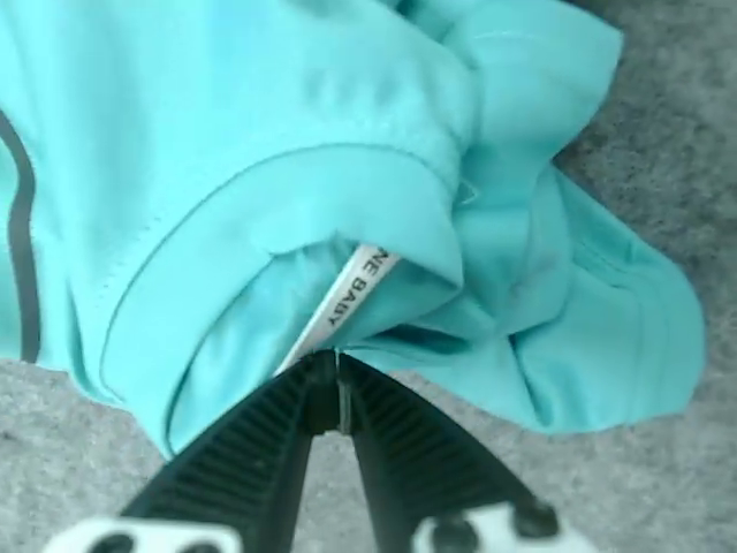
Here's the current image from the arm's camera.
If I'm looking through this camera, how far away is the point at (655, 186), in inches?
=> about 5.7 inches
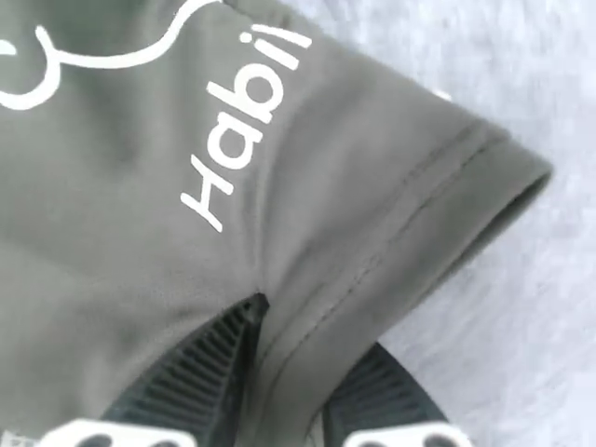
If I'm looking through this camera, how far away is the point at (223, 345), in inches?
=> about 3.9 inches
